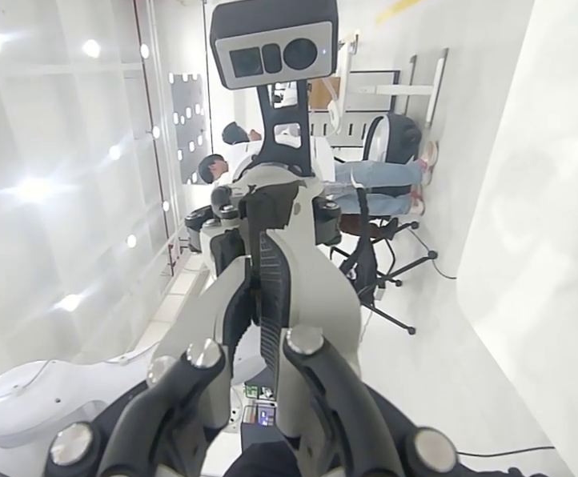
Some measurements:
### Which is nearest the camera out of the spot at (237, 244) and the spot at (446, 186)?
The spot at (237, 244), it seems.

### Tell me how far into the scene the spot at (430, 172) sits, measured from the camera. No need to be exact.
The camera is 2.6 m from the spot at (430, 172).

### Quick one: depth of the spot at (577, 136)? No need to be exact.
It's about 0.3 m away.

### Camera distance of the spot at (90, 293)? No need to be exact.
About 4.8 m.

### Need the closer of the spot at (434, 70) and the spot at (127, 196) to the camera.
That would be the spot at (434, 70).

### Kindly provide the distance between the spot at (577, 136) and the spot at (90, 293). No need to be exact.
That's roughly 5.5 m.

